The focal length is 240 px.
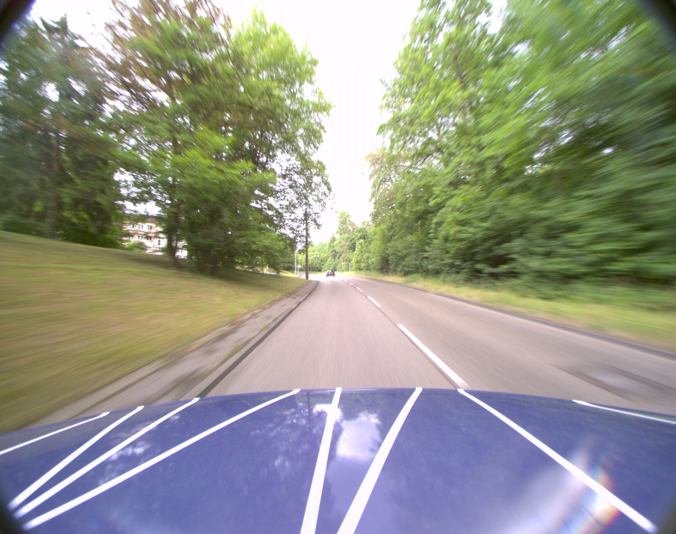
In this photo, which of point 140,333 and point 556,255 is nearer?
point 140,333

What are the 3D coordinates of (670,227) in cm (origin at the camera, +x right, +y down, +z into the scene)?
(626, -79, 448)

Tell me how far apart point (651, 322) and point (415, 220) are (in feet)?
63.2

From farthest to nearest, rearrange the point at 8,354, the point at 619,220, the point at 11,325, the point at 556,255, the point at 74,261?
the point at 74,261 > the point at 556,255 > the point at 619,220 > the point at 11,325 > the point at 8,354

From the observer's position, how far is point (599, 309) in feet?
19.2

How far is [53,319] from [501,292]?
1288 centimetres

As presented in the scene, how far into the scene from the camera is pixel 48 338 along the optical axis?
3844 millimetres

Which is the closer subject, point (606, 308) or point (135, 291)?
point (606, 308)

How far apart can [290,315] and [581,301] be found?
8348mm

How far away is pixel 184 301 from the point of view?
25.6 ft

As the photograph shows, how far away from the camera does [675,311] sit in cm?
445

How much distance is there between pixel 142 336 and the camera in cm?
482

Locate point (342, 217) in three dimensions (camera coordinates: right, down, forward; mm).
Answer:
(912, -16027, 73576)

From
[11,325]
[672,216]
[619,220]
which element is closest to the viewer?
[11,325]

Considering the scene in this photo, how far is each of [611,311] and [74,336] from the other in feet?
36.0

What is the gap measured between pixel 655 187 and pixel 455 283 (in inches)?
320

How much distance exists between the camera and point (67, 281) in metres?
6.35

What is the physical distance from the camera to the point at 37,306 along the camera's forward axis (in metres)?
4.75

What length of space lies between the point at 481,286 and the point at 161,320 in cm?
1207

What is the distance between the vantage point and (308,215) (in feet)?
83.3

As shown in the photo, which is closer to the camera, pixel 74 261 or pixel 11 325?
pixel 11 325

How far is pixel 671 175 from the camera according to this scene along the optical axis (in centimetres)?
484

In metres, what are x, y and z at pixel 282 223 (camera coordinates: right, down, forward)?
(-6.26, -5.03, 25.91)
